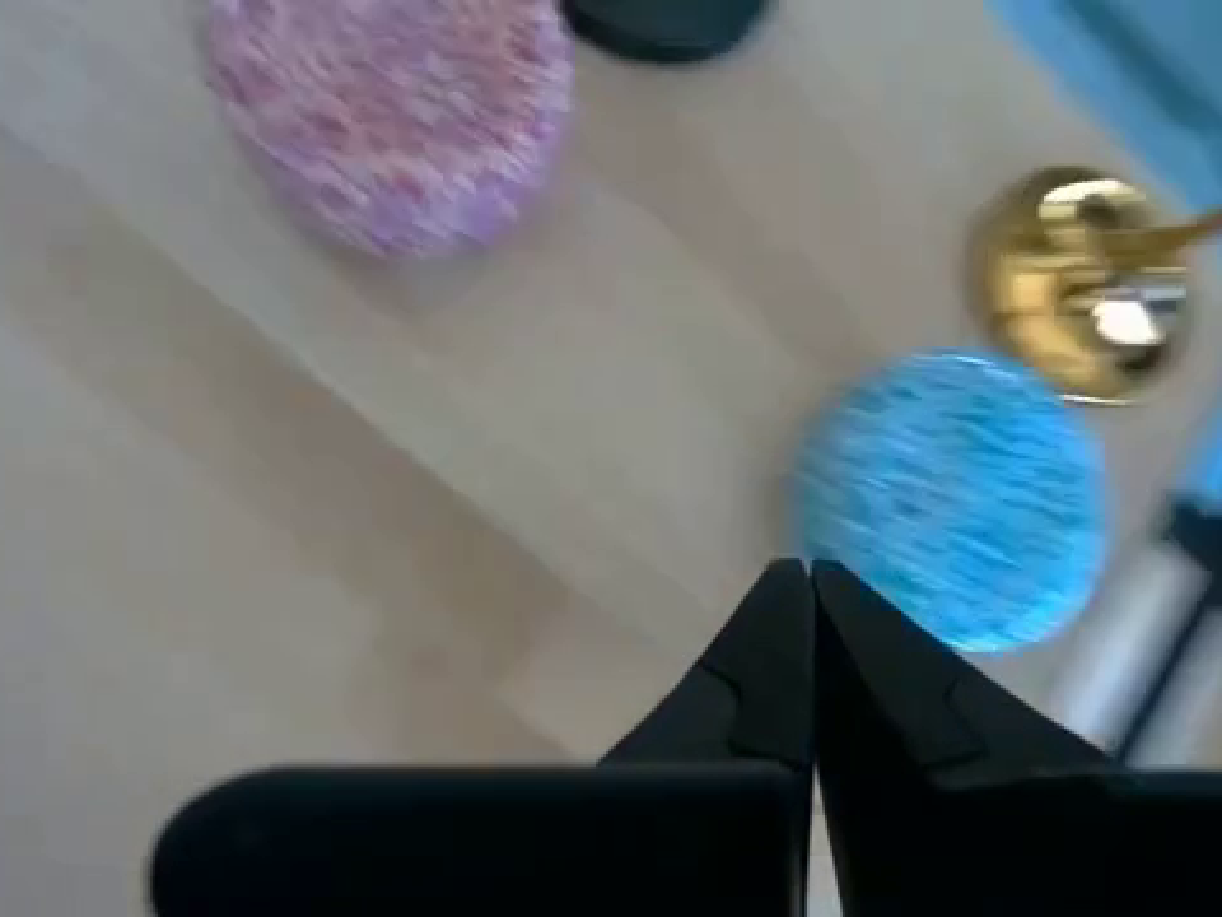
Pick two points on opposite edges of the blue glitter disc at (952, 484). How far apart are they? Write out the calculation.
True size ~ 6.4 cm
Edge pixels: (833, 408), (1097, 577)
Size in pixels = sqrt((1097 - 833)**2 + (577 - 408)**2) = 313 px
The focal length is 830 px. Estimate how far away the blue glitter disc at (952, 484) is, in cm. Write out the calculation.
Distance from the camera = focal length * true size / size in pixels = 830 * 6.4 / 313 = 17.0 cm
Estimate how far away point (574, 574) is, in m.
0.17
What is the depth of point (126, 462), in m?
0.28
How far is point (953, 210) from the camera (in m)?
0.21
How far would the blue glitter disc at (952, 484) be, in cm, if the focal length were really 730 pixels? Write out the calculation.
Distance from the camera = focal length * true size / size in pixels = 730 * 6.4 / 313 = 14.9 cm
